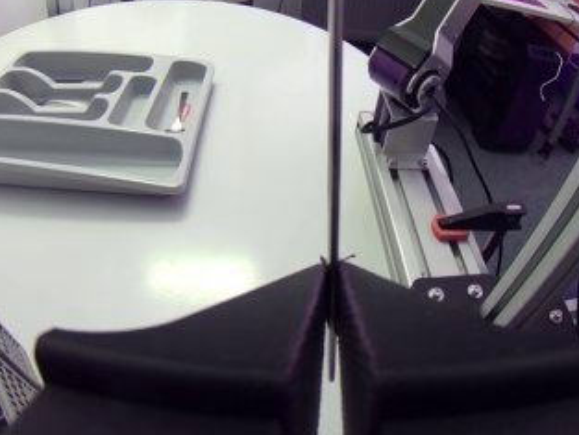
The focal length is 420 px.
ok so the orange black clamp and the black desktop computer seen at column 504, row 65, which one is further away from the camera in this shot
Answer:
The black desktop computer.
